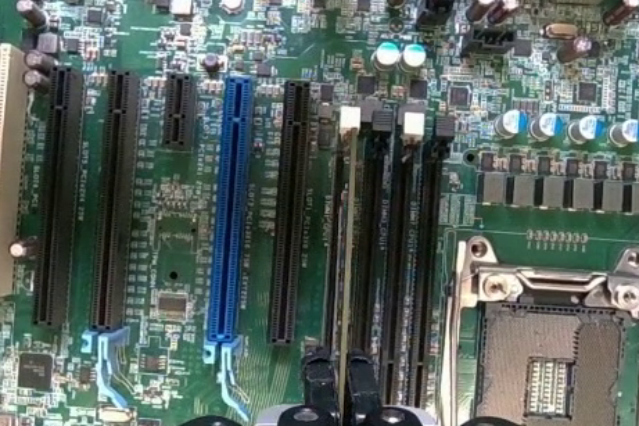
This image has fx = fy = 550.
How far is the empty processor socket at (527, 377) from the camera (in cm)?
19.4
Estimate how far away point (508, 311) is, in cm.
19.1
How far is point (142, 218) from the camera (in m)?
0.194
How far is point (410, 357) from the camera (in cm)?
19.0
